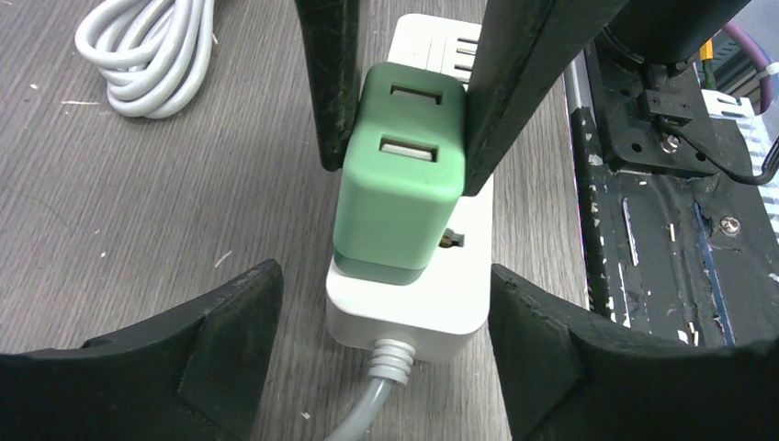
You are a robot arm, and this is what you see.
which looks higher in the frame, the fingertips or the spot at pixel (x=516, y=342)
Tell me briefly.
The fingertips are higher in the frame.
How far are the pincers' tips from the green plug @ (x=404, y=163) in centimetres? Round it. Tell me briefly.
7 cm in a straight line.
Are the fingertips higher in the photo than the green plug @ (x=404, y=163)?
No.
